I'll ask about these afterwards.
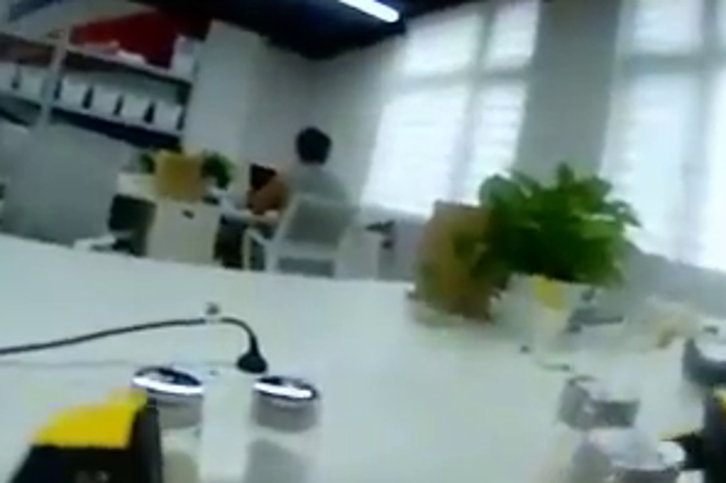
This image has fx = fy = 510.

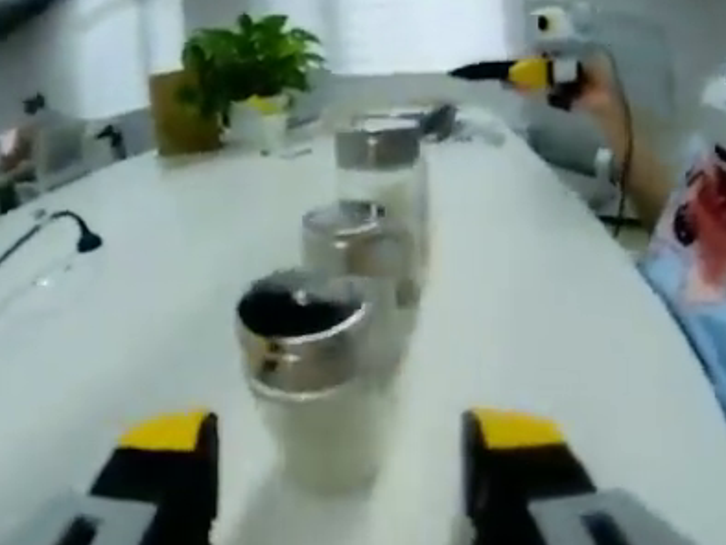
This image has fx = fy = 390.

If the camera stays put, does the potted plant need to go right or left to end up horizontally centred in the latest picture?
right
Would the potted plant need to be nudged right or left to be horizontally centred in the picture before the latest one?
left
